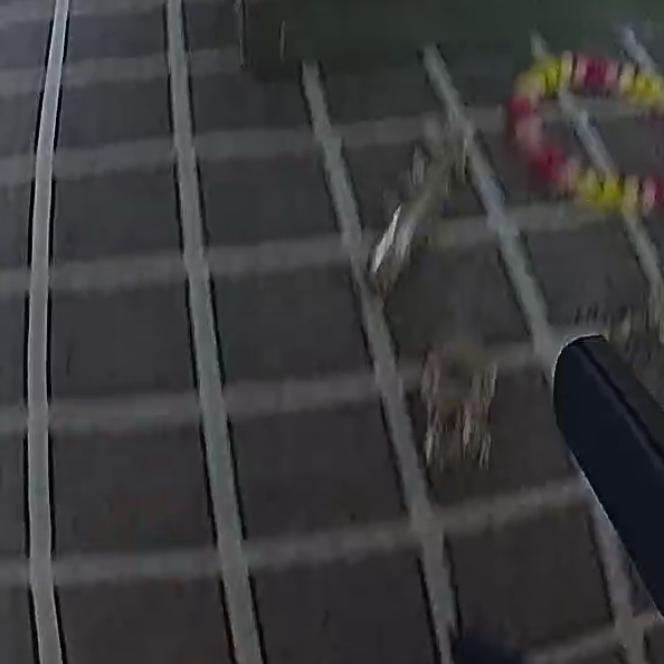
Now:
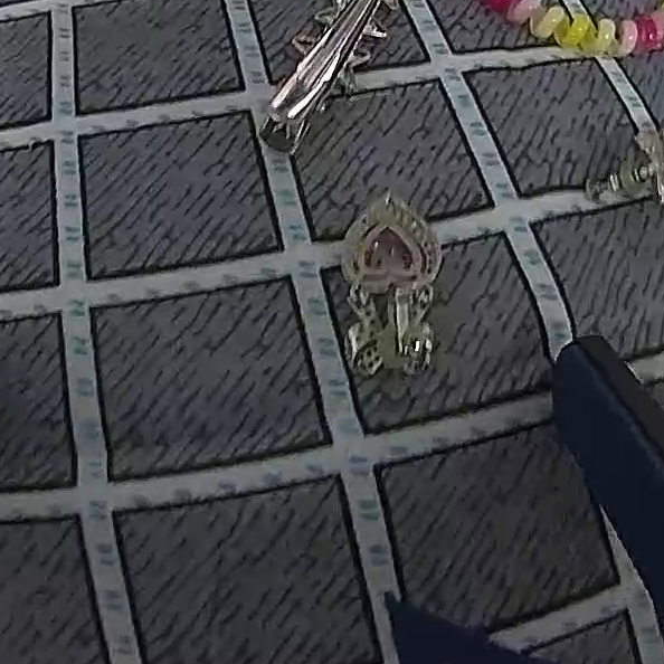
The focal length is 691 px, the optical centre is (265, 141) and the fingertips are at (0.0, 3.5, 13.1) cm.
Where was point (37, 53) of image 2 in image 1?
[166, 188]
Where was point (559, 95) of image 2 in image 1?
[589, 245]
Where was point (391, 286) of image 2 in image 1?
[459, 405]
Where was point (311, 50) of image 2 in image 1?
[399, 213]
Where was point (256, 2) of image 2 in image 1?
[348, 155]
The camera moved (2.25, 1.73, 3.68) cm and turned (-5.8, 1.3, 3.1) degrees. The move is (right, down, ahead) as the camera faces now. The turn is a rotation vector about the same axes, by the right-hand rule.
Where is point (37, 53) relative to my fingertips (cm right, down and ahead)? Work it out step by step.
In image 1: (166, 188)
Lens distortion: too large to triangulate
Depth by eye ≈ 15.9 cm
Right of the camera ≈ -5.5 cm
Down from the camera ≈ -2.1 cm
From the fingertips = (right, down, depth) - fingertips = (-5.5, -2.1, 15.9) - (0.0, 3.5, 13.1) = (-5.5, -5.6, 2.8) cm
Would closing now pinch that exact spot? no
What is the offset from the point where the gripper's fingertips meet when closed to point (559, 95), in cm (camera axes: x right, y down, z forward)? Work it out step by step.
In image 1: (589, 245)
Lens distortion: too large to triangulate
Depth by eye ≈ 14.8 cm
Right of the camera ≈ 6.7 cm
Down from the camera ≈ -1.1 cm
From the fingertips = (right, down, depth) - fingertips = (6.7, -1.1, 14.8) - (0.0, 3.5, 13.1) = (6.7, -4.6, 1.7) cm
Would closing now pinch that exact spot? no
